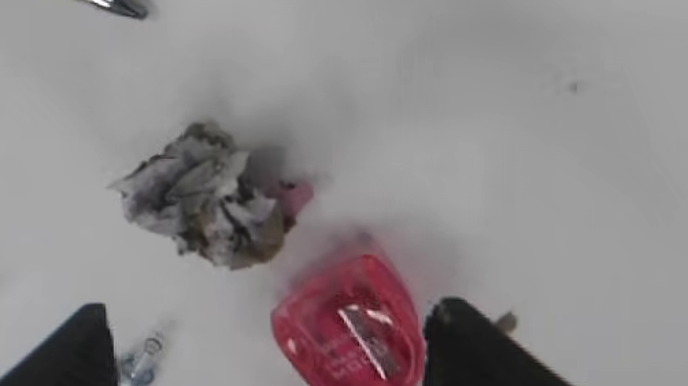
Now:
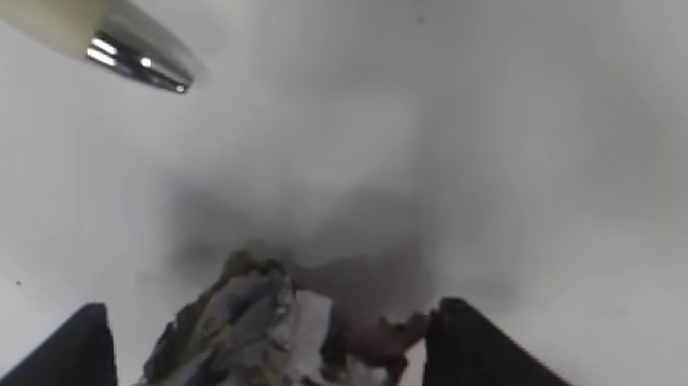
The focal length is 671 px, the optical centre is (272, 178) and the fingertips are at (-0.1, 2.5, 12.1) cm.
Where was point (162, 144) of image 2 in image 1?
[132, 54]
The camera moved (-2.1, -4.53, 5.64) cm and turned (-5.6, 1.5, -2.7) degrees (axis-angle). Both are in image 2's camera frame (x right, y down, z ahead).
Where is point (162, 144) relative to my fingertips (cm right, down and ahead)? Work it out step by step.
Match in image 1: (132, 54)
Lens distortion: small
With the camera's turn undone = (132, 54) rotated by (5.6, -1.5, 2.7) degrees = (118, -23)
Shift in y = -23 − 144 = -167 px
Pixels from centre = -23 − 178 = -201 px
Depth = (focal length × move down − pixels from centre × move ahead) ÷ shift = (671 × (-4.53) − (-201) × 5.64) ÷ (-167) = (-3039.63 − (-1133.64)) ÷ (-167) = -1905.99 ÷ (-167) = 11.4 cm
Right of the camera = (x − centre x) × depth ÷ focal length = (162 − 272) × 11.4 ÷ 671 = -1.9 cm
Down from the camera = (y − centre y) × depth ÷ focal length = (144 − 178) × 11.4 ÷ 671 = -0.6 cm
Offset = (right, down, depth) − fingertips = (-1.9, -0.6, 11.4) − (-0.1, 2.5, 12.1) = (-1.8, -3.1, -0.7) cm
Between the fingers? no
